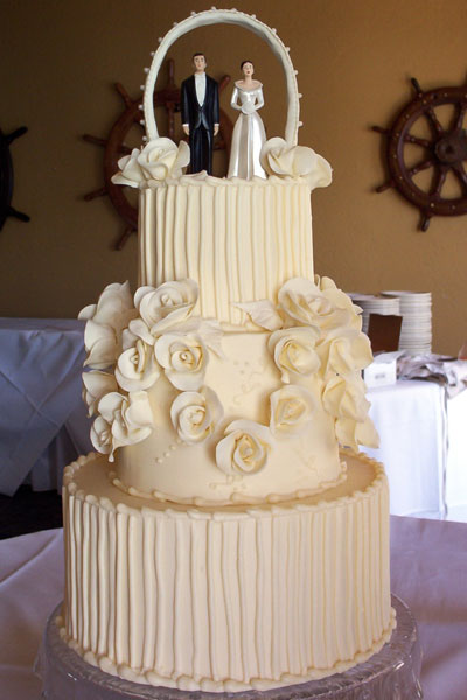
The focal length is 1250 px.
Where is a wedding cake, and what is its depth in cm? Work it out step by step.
Pixel: (225, 434)
Endpoints: (225, 14), (225, 686)
Size in the image = 686 - 14 = 672 px
True size ≈ 58.8 cm
Distance from the camera = focal length × true size / size in the image = 1250 × 58.8 / 672 = 109.4 cm
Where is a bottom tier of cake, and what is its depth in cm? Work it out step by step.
Pixel: (227, 583)
Endpoints: (65, 583), (388, 581)
Size in the image = √((388 - 65)² + (583 - 581)²) = 323 px
True size ≈ 27.6 cm
Distance from the camera = focal length × true size / size in the image = 1250 × 27.6 / 323 = 106.8 cm
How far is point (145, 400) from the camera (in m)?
1.095
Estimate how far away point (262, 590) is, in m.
1.053
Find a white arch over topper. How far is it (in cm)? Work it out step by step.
Pixel: (225, 20)
Endpoints: (154, 53), (295, 71)
Size in the image = √((295 - 154)² + (71 - 53)²) = 142 px
True size ≈ 13.1 cm
Distance from the camera = focal length × true size / size in the image = 1250 × 13.1 / 142 = 115.3 cm
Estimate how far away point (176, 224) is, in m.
1.115
